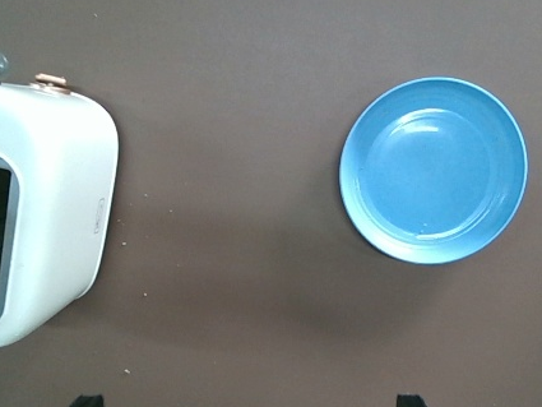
* **the surface at <77, 183> camera distance:** 44.8 centimetres.
* **straight-line distance the surface at <336, 393> to the surface at <273, 181>:** 26.8 centimetres.
* **depth reading for the surface at <9, 380>:** 60.1 centimetres.
